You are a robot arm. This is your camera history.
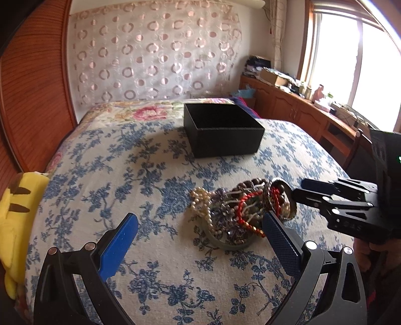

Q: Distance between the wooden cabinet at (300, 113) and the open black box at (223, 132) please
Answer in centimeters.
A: 143.5 centimeters
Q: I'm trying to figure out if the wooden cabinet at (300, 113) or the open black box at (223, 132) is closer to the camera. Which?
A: Pretty sure it's the open black box.
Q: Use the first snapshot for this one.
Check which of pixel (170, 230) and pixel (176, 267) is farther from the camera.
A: My answer is pixel (170, 230).
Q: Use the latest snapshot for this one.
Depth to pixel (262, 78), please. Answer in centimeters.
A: Roughly 161.3 centimeters.
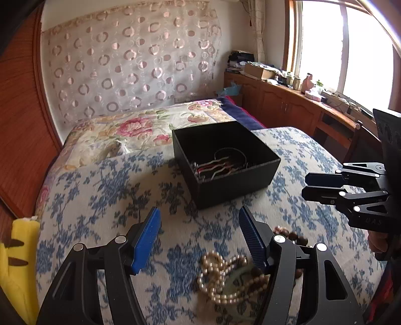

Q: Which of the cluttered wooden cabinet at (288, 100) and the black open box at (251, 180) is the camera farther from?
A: The cluttered wooden cabinet.
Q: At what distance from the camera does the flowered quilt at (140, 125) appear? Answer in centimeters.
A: The flowered quilt at (140, 125) sits about 101.1 centimeters away.
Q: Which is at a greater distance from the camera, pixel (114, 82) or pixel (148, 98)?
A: Probably pixel (148, 98).
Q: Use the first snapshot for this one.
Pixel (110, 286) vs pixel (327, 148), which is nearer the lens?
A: That's pixel (110, 286).
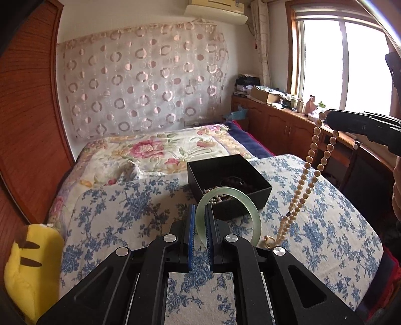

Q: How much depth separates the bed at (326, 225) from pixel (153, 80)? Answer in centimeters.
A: 141.8 centimeters.
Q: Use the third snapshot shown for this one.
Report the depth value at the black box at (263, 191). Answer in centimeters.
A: 25.3 centimeters.
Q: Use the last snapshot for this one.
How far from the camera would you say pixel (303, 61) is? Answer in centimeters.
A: It's 126.9 centimeters away.
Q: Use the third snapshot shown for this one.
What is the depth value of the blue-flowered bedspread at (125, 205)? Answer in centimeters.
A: Close to 29.1 centimeters.
